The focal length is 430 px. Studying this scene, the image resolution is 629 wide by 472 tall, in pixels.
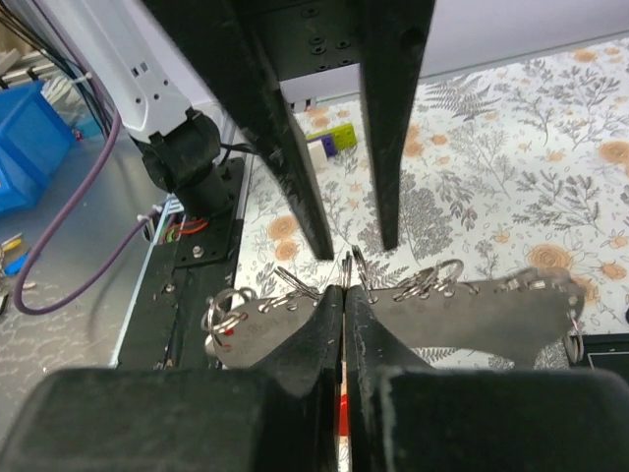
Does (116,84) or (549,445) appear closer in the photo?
(549,445)

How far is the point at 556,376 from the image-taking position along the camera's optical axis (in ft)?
0.105

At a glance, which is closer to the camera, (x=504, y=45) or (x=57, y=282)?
(x=57, y=282)

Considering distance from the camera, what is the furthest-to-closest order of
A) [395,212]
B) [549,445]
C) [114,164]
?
1. [114,164]
2. [395,212]
3. [549,445]

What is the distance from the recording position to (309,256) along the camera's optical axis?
49.1 cm

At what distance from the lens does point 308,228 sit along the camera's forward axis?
16.0 cm

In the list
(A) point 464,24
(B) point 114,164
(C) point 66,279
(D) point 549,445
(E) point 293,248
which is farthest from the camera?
(B) point 114,164

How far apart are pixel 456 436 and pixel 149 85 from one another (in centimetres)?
48.0

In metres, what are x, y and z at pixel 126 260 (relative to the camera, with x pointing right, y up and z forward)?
(-0.246, -0.032, 0.578)

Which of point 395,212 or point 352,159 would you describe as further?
point 352,159

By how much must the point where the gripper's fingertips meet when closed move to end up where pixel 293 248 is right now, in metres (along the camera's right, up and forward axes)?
(-0.035, 0.005, 0.359)

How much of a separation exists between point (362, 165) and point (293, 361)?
0.511 m

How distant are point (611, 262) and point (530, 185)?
0.126m

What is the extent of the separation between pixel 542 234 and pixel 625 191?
0.349 ft

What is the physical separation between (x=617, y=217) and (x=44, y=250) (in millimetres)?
739

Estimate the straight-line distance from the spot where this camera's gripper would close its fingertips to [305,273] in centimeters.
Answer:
32.9

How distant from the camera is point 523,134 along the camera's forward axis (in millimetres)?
527

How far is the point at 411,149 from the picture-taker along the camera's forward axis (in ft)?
1.857

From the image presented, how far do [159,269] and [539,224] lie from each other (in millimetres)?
445

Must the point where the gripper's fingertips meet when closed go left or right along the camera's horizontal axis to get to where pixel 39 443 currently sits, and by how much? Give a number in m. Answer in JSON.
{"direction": "left", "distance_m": 0.031}

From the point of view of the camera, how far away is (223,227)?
556 millimetres

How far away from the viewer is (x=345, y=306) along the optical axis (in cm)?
12.2

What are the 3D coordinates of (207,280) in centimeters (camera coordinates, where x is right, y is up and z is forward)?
(-12.4, -5.2, 50.8)

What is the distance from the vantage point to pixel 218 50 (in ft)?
0.386

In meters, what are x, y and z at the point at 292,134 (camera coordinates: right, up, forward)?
(-0.007, 0.034, 0.144)

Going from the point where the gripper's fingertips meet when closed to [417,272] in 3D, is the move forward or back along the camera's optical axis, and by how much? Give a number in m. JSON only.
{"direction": "forward", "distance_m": 0.279}

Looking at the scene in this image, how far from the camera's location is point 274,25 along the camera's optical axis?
0.474 feet
